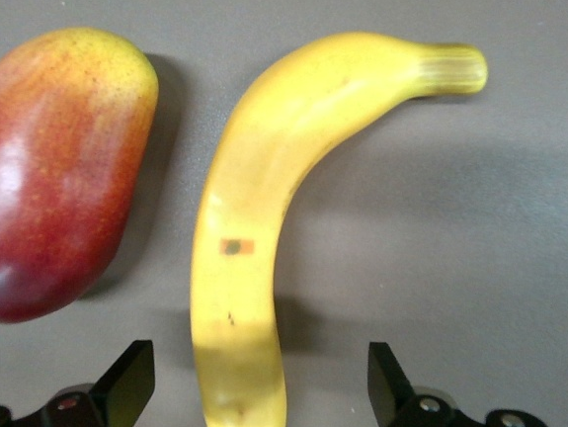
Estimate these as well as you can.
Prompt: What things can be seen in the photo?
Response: A mango, a banana and two black gripper fingers are in view over a grey surface.

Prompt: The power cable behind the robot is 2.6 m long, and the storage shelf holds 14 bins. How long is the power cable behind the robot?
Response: 2.6 m

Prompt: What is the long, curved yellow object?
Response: A banana

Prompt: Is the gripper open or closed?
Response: The gripper is open.

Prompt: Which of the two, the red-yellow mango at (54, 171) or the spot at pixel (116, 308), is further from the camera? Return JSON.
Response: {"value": "spot at pixel (116, 308)"}

